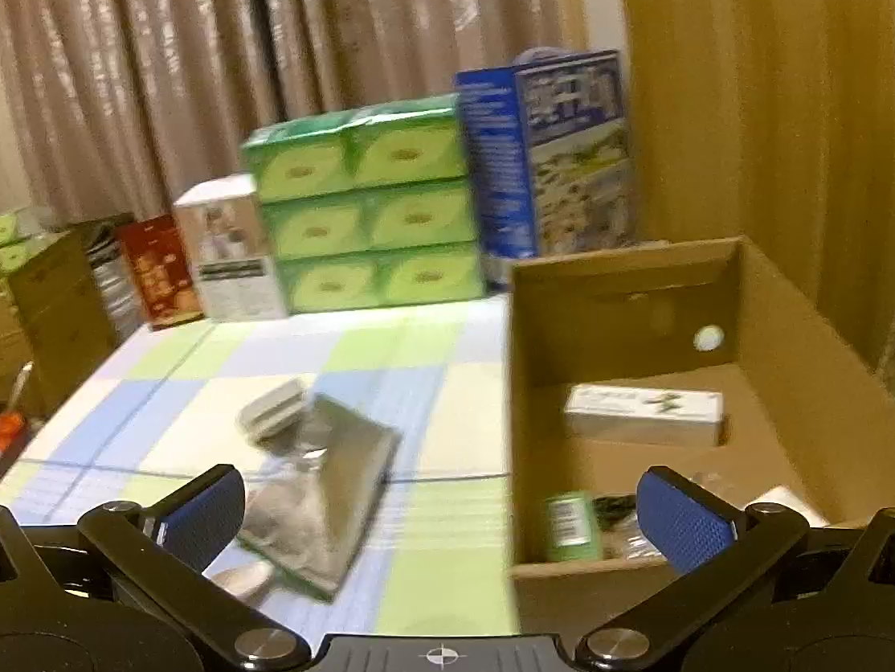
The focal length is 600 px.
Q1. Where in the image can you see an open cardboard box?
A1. column 837, row 381

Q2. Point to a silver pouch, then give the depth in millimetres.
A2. column 323, row 493, 421 mm

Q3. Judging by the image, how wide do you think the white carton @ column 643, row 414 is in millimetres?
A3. ~45 mm

